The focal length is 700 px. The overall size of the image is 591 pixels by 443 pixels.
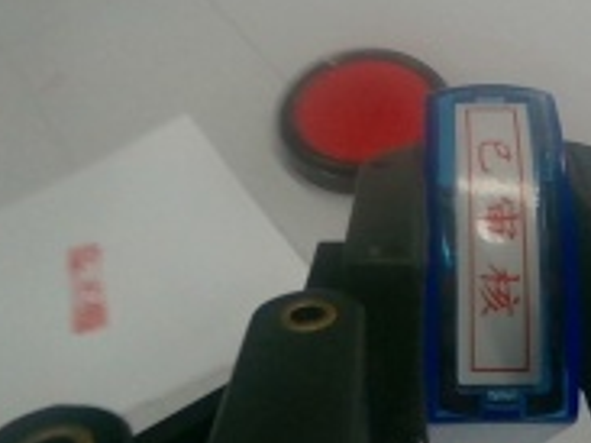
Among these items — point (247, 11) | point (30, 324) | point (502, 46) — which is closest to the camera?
point (30, 324)

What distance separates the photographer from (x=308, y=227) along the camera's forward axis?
259mm

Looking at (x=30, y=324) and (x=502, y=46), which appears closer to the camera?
(x=30, y=324)

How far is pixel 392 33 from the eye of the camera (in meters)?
0.31

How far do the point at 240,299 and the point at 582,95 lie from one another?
159 mm

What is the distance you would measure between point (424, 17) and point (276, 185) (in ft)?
0.37

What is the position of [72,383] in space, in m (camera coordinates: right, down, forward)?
(-0.068, 0.050, 0.242)

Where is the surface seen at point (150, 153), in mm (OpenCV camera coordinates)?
(-57, -28, 295)

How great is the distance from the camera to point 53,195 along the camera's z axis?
291 mm

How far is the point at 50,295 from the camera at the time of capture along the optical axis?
264mm

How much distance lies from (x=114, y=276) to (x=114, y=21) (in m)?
0.15

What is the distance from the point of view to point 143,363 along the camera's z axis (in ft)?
0.79

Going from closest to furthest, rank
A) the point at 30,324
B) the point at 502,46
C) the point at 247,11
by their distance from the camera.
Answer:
the point at 30,324 → the point at 502,46 → the point at 247,11

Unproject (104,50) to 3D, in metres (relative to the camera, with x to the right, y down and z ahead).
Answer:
(-0.086, -0.080, 0.339)

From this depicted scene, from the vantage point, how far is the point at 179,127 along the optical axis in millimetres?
301

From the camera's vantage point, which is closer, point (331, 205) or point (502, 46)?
point (331, 205)

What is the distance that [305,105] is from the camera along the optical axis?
0.28 metres

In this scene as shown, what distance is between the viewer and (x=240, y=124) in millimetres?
296

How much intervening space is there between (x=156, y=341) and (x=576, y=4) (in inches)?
9.15

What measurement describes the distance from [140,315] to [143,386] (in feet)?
0.09

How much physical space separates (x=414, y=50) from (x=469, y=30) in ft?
0.09

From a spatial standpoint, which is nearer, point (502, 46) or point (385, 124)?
point (385, 124)

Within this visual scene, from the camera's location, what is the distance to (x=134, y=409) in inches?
9.18
